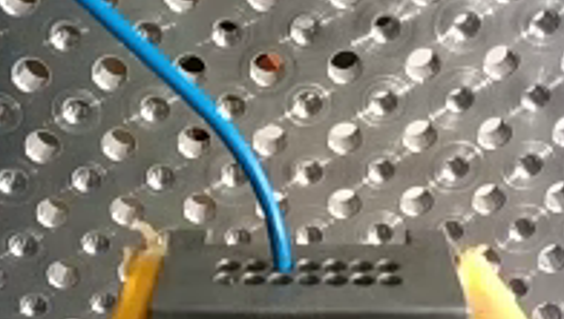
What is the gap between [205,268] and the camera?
12.1cm

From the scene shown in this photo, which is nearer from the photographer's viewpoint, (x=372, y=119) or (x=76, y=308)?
(x=372, y=119)

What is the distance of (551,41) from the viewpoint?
0.724ft

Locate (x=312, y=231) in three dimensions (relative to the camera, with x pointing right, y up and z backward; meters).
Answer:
(0.009, -0.020, -0.246)

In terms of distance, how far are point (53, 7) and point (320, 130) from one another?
2.94 inches

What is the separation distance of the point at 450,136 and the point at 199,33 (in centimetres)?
7.2

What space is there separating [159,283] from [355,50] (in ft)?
0.386

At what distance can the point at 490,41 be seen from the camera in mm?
220

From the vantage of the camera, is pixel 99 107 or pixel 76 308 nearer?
pixel 99 107

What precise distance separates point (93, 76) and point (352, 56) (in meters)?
0.066

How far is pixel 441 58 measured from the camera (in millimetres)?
222

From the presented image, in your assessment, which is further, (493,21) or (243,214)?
(243,214)

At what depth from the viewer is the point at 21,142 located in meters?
0.230

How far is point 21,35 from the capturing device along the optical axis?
0.217 m

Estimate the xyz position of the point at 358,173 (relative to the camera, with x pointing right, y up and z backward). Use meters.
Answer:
(0.021, -0.004, -0.236)

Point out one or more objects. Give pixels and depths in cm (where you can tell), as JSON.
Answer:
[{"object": "blue cable", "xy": [125, 30]}, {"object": "grey connector block", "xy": [309, 317], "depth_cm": 11.1}]

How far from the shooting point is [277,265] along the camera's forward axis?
120 millimetres

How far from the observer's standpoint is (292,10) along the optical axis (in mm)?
216
